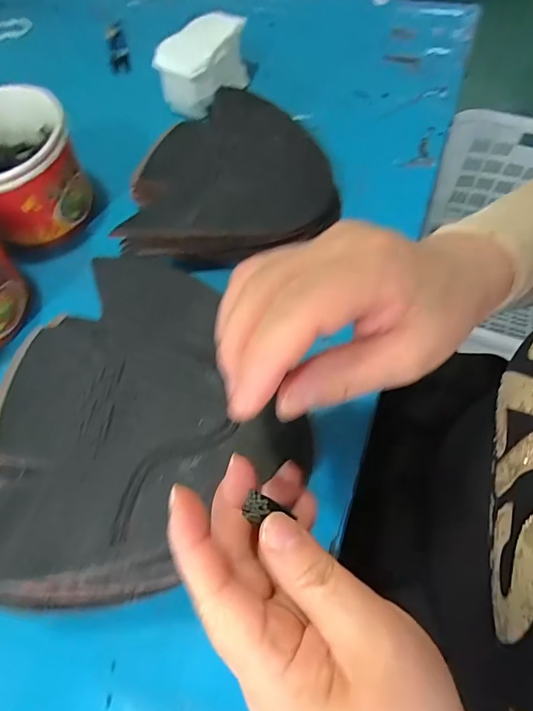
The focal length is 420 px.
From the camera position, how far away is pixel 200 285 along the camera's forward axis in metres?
0.284

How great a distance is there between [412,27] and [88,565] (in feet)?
2.260

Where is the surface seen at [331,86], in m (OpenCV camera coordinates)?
(0.071, -0.297, 0.475)

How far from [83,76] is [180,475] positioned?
1.920 feet

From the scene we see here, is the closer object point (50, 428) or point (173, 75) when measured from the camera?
point (50, 428)

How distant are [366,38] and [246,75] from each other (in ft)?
0.552

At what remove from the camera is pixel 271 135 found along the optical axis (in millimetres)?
402

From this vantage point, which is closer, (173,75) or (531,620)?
(531,620)

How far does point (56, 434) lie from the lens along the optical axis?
0.792ft

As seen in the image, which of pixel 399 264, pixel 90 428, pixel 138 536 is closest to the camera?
pixel 399 264

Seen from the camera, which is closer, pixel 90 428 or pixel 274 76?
pixel 90 428

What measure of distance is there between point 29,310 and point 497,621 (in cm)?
40.9

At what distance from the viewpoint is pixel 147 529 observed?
0.213 m

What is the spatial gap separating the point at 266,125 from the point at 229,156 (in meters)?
0.050

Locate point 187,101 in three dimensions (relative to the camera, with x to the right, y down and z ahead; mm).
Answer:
(-88, -281, 475)

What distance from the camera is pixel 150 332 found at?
26.9 cm

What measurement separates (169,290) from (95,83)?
0.442 metres

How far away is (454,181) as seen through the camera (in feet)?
4.124

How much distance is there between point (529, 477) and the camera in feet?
0.641

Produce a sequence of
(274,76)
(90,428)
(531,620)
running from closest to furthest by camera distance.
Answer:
(531,620) → (90,428) → (274,76)

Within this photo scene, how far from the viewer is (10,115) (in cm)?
39.3

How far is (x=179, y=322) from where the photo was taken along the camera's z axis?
0.270 m

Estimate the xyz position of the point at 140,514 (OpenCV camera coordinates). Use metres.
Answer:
(-0.066, 0.083, 0.217)
